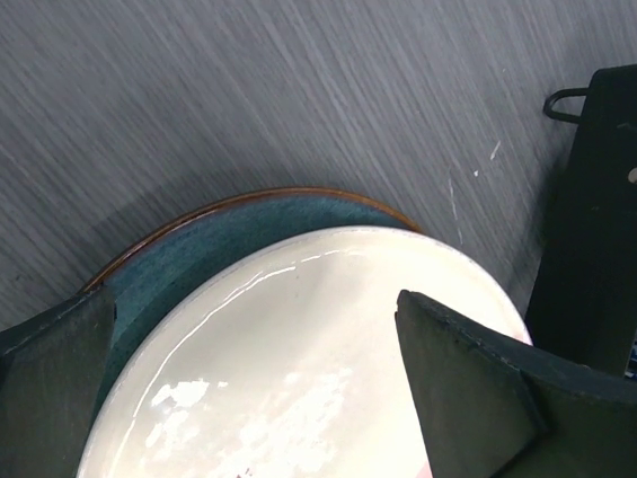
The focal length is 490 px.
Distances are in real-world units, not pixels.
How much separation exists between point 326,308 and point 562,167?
0.195 metres

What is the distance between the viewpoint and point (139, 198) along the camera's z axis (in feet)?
0.557

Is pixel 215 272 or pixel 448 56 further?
pixel 448 56

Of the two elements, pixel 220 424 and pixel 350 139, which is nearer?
pixel 220 424

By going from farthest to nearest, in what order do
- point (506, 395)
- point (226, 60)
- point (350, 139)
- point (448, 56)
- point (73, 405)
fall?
point (448, 56) → point (350, 139) → point (226, 60) → point (73, 405) → point (506, 395)

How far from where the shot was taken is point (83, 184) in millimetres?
158

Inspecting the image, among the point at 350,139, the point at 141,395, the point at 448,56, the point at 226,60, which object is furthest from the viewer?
the point at 448,56

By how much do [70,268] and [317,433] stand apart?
0.372 ft

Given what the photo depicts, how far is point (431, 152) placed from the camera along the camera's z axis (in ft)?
0.802

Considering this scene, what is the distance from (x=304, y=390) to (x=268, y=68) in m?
0.126

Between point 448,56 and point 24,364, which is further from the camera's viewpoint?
point 448,56

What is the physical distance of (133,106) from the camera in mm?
163

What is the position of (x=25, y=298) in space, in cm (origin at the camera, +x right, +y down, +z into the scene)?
(-9.9, 2.0, 15.4)

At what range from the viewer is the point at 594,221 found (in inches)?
9.84

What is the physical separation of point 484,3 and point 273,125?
0.131 meters

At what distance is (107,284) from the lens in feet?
0.476

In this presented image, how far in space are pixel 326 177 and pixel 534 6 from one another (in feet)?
0.505

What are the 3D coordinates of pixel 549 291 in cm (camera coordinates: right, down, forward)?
(11.7, 2.7, 26.2)

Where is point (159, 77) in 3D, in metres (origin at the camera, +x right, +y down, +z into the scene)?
(-0.056, -0.057, 0.167)

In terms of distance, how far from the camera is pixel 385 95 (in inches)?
8.77

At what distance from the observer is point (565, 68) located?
0.289m

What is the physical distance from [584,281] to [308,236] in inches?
5.98

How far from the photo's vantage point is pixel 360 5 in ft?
0.680
